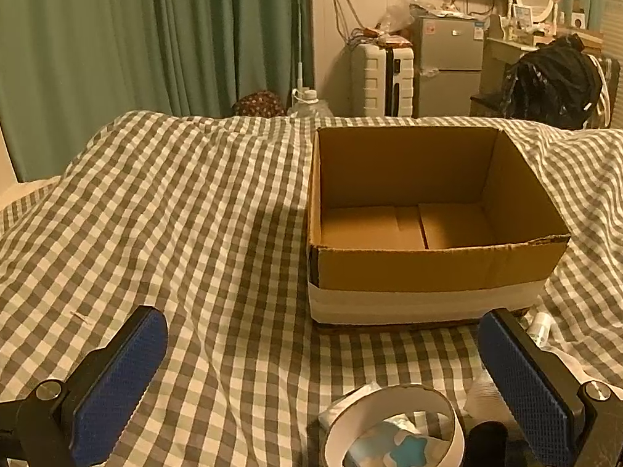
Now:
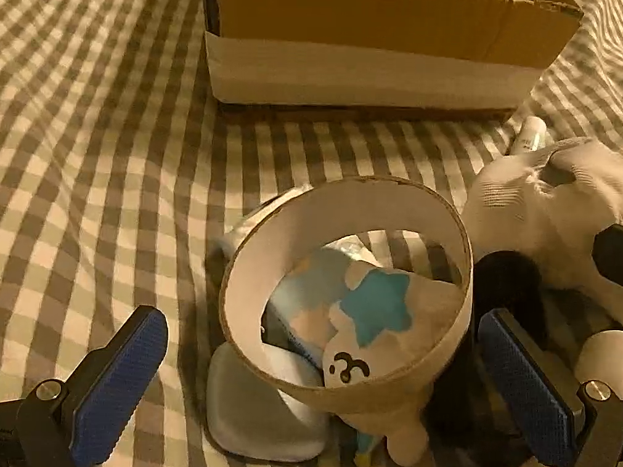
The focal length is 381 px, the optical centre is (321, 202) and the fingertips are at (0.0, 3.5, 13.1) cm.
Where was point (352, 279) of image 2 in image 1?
[398, 439]
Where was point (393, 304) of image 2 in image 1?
[418, 453]
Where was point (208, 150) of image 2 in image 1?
[308, 354]
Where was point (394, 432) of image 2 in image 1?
out of view
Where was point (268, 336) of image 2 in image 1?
out of view
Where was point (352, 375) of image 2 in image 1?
out of view
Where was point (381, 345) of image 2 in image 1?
out of view
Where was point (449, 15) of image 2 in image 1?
[468, 265]
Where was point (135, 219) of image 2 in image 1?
[263, 400]
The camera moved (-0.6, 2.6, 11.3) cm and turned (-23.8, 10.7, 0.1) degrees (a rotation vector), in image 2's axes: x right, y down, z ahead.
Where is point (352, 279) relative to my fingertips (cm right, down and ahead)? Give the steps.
Same point in image 1: (398, 439)
Lens distortion: too large to triangulate
Estimated depth ≈ 14.2 cm
Right of the camera = (x − centre x) × depth / focal length = (352 − 321) × 14.2 / 381 = 1.2 cm
Down from the camera = (y − centre y) × depth / focal length = (279 − 202) × 14.2 / 381 = 2.9 cm
Offset = (right, down, depth) − fingertips = (1.2, 2.9, 14.2) − (0.0, 3.5, 13.1) = (1.2, -0.6, 1.1) cm
Between the fingers? maybe
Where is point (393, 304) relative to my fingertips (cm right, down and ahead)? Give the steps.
Same point in image 1: (418, 453)
Lens distortion: too large to triangulate
Estimated depth ≈ 11.9 cm
Right of the camera = (x − centre x) × depth / focal length = (393 − 321) × 11.9 / 381 = 2.2 cm
Down from the camera = (y − centre y) × depth / focal length = (304 − 202) × 11.9 / 381 = 3.2 cm
Offset = (right, down, depth) − fingertips = (2.2, 3.2, 11.9) − (0.0, 3.5, 13.1) = (2.2, -0.3, -1.2) cm
Between the fingers? maybe
